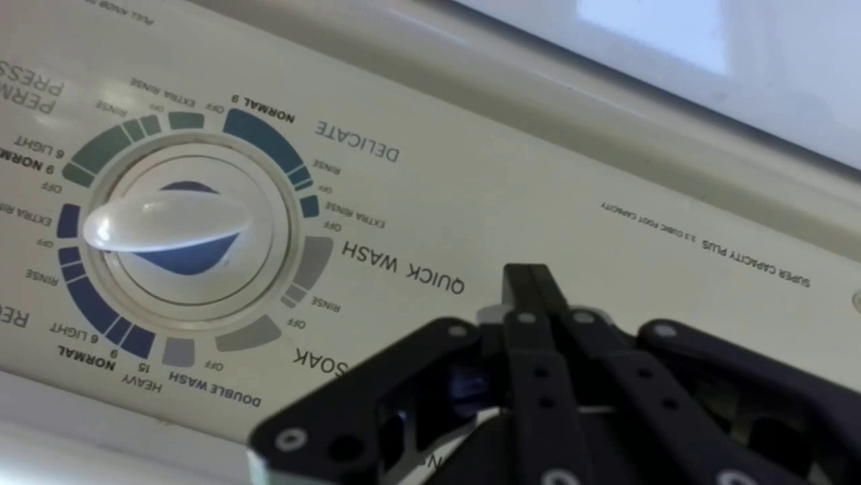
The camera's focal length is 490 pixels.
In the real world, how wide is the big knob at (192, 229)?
Around 1.8 cm.

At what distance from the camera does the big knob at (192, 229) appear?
Around 14.7 cm.

